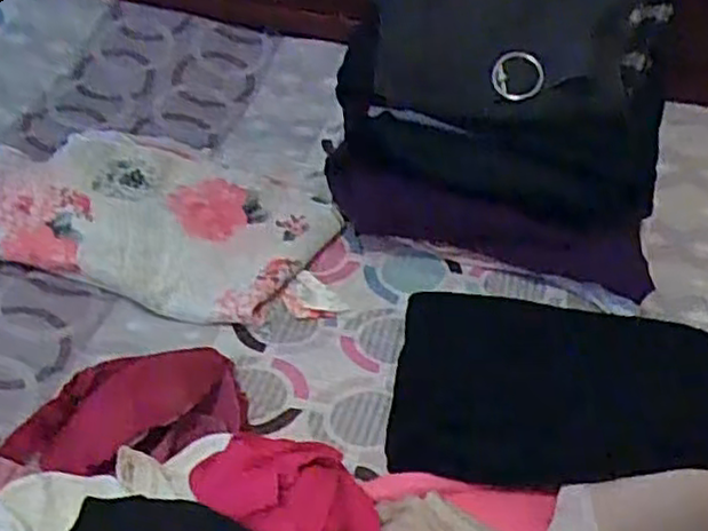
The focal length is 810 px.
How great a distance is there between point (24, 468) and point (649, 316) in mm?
604

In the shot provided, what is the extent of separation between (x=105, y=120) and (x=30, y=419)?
19.06 inches

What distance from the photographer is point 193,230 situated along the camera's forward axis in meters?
0.868

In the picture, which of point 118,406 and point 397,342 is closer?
point 118,406

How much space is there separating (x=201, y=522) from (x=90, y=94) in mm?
741

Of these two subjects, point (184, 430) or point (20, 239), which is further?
point (20, 239)

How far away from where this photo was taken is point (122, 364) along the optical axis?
0.757 meters

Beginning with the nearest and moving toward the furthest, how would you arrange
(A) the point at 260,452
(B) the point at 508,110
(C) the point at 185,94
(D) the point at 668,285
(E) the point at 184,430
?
(A) the point at 260,452, (E) the point at 184,430, (B) the point at 508,110, (D) the point at 668,285, (C) the point at 185,94

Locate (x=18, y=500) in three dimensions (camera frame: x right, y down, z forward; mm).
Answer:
(-259, 182, 636)

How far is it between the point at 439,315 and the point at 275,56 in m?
0.569

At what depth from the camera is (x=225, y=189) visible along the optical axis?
90.4cm

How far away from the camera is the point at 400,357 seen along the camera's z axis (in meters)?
0.788

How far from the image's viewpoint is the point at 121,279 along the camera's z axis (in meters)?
0.834

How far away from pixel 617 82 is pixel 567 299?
0.233 meters

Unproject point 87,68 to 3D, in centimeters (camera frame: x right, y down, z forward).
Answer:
(-36.9, -27.4, 114.0)

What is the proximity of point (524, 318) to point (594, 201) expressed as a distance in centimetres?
14.0

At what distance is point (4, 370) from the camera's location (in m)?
0.770

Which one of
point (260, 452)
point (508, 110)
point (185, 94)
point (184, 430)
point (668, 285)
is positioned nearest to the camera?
point (260, 452)

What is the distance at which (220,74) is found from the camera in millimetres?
1170

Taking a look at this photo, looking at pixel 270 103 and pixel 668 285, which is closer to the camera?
pixel 668 285

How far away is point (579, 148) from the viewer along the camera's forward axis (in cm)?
79.1

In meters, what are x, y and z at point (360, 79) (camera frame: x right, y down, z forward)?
(0.007, -0.188, 0.825)

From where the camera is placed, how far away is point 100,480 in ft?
2.129
